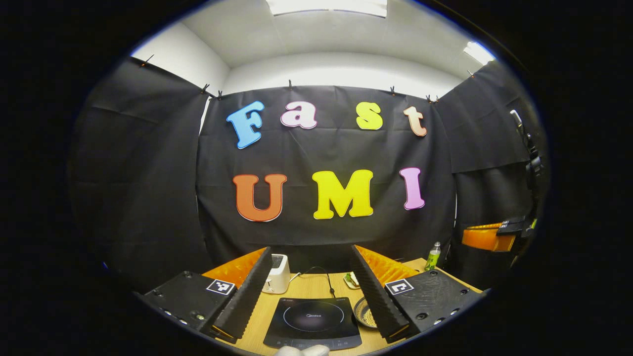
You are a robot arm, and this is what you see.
(1) Tell me the distance from the viewpoint to the surface at column 408, row 178.
Solution: around 82 centimetres
(2) So how far away from us is the surface at column 318, row 128 in this picture?
Solution: around 87 centimetres
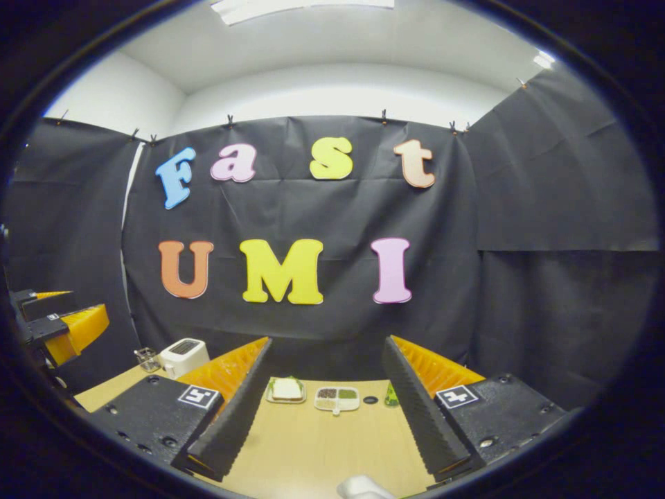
(3) Tell me the distance from the viewpoint to the compartment dish at column 337, row 397.
Solution: around 64 centimetres
(4) So how far away from us is the sandwich plate at column 286, row 390 in this picture?
Solution: around 64 centimetres
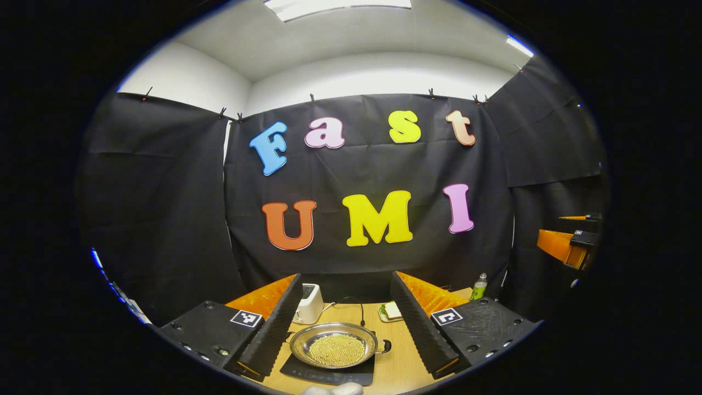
(5) Tell me the distance from the viewpoint to the green bottle at column 479, row 286.
Solution: around 46 centimetres
(6) So how far away from us is the surface at column 320, row 294 in this picture?
Solution: around 67 centimetres
